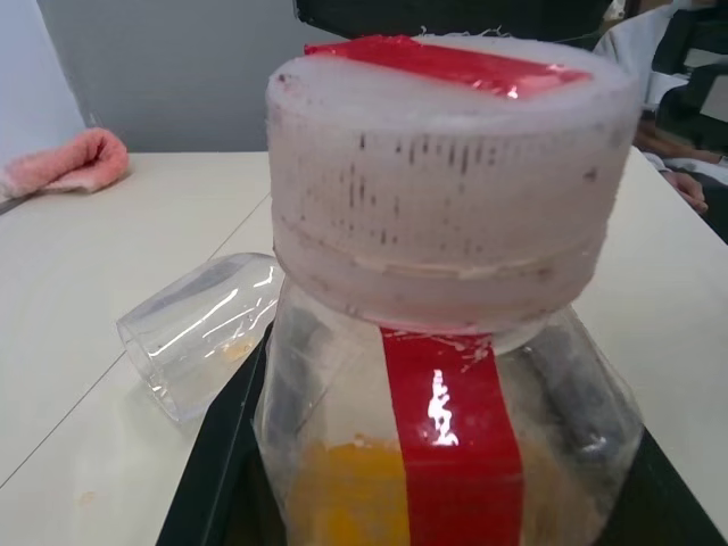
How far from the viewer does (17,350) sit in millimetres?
284

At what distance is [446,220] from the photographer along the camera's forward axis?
0.195ft

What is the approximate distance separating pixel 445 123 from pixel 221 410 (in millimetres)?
52

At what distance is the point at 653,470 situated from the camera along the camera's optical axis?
62 mm

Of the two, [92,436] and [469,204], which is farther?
[92,436]

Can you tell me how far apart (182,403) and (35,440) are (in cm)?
8.2

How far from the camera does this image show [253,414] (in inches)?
2.60

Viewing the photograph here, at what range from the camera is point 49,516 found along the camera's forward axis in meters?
0.19

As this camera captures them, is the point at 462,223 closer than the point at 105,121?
Yes

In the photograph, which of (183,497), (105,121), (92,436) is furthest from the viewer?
(105,121)

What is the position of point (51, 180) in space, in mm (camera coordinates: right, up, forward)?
(-368, 114, 531)

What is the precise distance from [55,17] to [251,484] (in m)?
0.79

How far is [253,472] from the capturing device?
62 mm

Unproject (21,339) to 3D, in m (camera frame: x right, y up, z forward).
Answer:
(-0.224, -0.042, 0.293)

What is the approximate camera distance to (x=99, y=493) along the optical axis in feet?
0.65

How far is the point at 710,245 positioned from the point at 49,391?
0.46 meters

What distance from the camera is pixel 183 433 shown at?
0.721 feet
